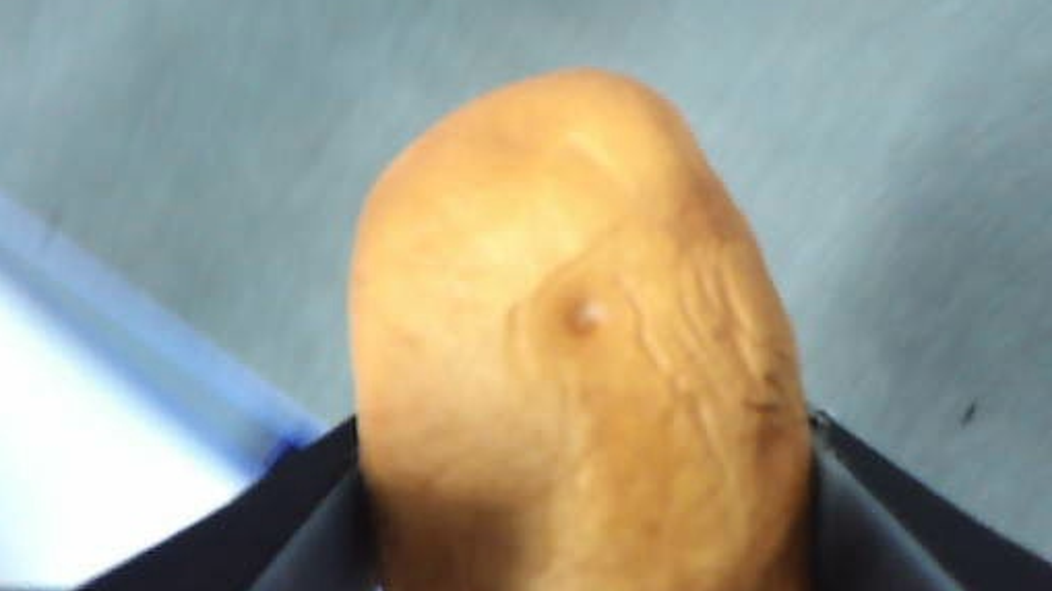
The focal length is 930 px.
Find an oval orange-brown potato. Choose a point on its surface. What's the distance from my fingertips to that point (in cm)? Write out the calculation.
Where the fingertips would meet: at (606, 424), depth ~ 13.4 cm
Oval orange-brown potato: at (583, 428), depth ~ 9.2 cm
Forward = object depth - fingertip depth = 9.2 - 13.4 = -4.2 cm
Right of the fingertips ~ -0.2 cm
Down from the fingertips ~ -0.8 cm
Total distance = sqrt(forward**2 + right**2 + down**2) = sqrt((-4.2)**2 + (-0.2)**2 + (-0.8)**2) = 4.3 cm
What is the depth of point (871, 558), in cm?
10.1
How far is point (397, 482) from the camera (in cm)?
9.9
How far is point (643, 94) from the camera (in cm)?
11.2
